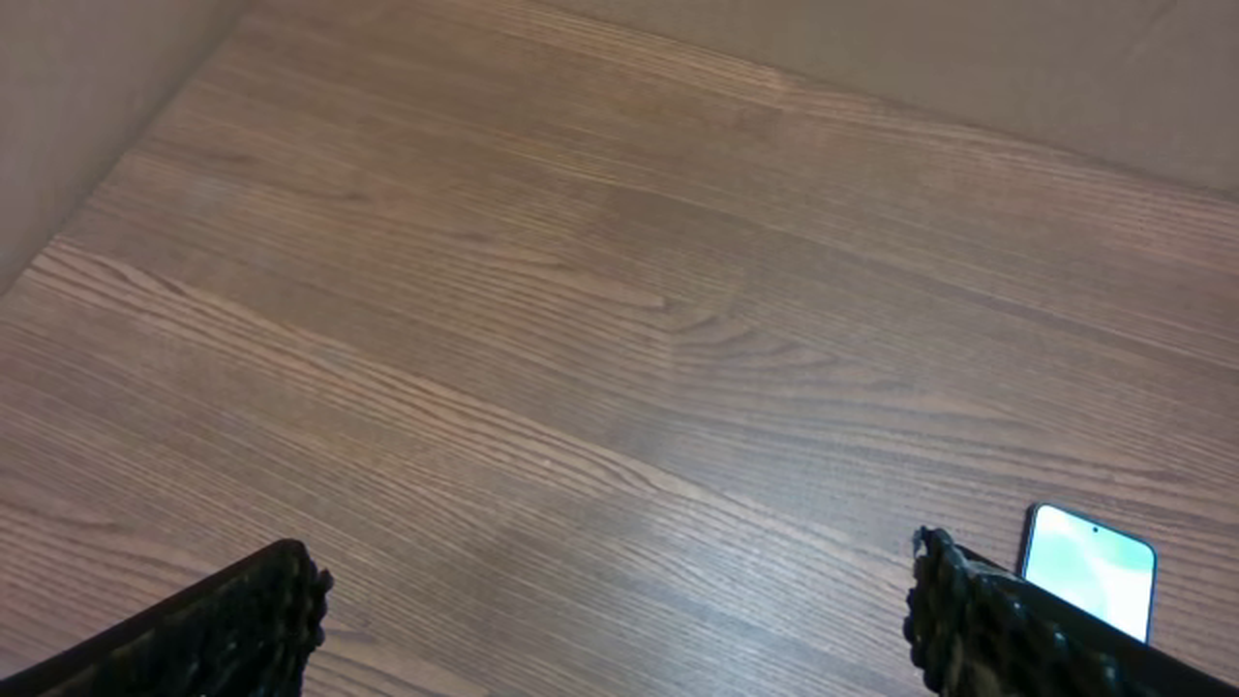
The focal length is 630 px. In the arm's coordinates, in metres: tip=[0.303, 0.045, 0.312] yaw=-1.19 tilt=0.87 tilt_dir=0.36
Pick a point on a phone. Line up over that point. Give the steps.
Phone: at (1087, 560)
Spot straight below the gripper: (599, 610)
Gap right in the picture ≈ 0.307 m
Gap up in the picture ≈ 0.031 m
Picture right, in the arm's axes = (cos(yaw), sin(yaw)) = (cos(-1.19), sin(-1.19)) = (0.372, -0.928)
Picture up, in the arm's axes = (-sin(yaw), cos(yaw)) = (0.928, 0.372)
Move = gap right × picture right + gap up × picture up = 0.307 × (0.372, -0.928) + 0.031 × (0.928, 0.372) = (0.143, -0.273) m
New position = tip + move = (0.303, 0.045) + (0.143, -0.273) = (0.446, -0.228) m
Distance to move = √(0.143² + (-0.273)²) = 0.308 m
Lined up before the move (within 0.02 m)? 0.308 ≥ 0.02, so no
